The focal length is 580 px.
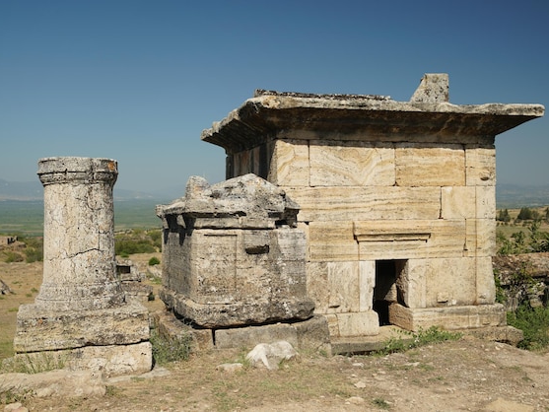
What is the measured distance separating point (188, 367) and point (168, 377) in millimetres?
301

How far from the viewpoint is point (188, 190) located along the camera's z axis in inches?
245

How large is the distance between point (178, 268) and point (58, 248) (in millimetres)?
1609

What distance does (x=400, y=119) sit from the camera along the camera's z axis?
7.17 meters

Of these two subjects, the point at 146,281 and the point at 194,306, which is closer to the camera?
the point at 194,306

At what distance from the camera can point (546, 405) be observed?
4.66 meters

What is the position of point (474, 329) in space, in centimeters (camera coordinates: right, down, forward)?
(263, 163, 759)

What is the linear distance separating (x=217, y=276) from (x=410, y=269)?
2823mm

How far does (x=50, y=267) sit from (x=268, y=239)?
218cm

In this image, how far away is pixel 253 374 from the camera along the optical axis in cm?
516

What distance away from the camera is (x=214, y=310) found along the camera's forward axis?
228 inches

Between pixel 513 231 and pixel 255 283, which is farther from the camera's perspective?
pixel 513 231

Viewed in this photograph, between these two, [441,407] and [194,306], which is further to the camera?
[194,306]

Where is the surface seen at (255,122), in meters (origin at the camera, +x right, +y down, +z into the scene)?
(-0.23, -1.02, 7.06)

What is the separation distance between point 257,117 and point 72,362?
3.38 metres

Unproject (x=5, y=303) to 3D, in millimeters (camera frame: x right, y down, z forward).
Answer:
(-7410, 2674, 15844)

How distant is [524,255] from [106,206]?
7100mm

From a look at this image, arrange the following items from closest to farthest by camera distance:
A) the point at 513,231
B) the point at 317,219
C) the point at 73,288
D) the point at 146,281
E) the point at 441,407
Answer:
the point at 441,407
the point at 73,288
the point at 317,219
the point at 146,281
the point at 513,231

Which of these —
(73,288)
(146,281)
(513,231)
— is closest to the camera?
(73,288)

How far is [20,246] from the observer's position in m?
37.2

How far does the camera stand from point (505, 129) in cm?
773

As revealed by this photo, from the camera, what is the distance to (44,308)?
5.42 m

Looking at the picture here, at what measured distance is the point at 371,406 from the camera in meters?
4.49
